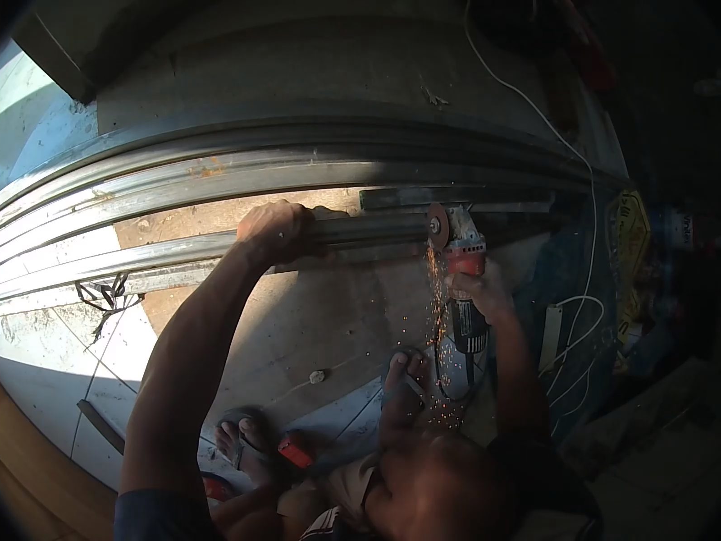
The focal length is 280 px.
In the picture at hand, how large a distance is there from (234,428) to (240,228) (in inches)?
13.86

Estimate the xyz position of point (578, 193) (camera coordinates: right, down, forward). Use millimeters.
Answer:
(819, -292, 775)

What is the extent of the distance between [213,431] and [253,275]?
0.370 m

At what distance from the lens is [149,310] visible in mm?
360

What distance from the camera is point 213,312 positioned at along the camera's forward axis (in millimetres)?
240

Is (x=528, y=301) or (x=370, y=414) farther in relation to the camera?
(x=528, y=301)

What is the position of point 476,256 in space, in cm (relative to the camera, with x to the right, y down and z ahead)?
(18.3, -2.3, 41.3)

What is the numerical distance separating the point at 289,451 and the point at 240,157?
0.514 m

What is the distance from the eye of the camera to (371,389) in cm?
55.1

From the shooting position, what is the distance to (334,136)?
429 millimetres

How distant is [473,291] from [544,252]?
46.5cm

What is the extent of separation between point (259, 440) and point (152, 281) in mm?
329

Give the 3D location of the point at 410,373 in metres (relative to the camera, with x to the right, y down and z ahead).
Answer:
(0.101, 0.211, 0.535)

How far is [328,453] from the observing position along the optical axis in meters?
0.520

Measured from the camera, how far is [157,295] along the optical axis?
36.5cm

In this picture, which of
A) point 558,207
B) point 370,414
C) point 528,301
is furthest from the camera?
point 558,207

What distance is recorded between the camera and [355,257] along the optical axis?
45.1 centimetres

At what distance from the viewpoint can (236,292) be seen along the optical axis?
27.0 centimetres

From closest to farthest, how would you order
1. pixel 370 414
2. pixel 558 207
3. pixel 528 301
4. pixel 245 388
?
pixel 245 388
pixel 370 414
pixel 528 301
pixel 558 207

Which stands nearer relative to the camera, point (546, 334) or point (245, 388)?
point (245, 388)

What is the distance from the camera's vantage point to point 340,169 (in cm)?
43.2

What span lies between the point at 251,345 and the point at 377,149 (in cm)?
40.7
